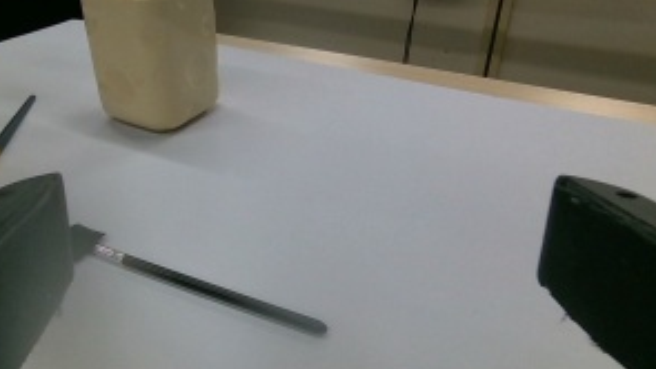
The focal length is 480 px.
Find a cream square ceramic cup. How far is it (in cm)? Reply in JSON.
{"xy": [147, 7], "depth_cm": 33.6}
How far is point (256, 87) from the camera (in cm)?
46.7
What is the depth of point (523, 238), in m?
0.270
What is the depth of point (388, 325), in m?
0.223
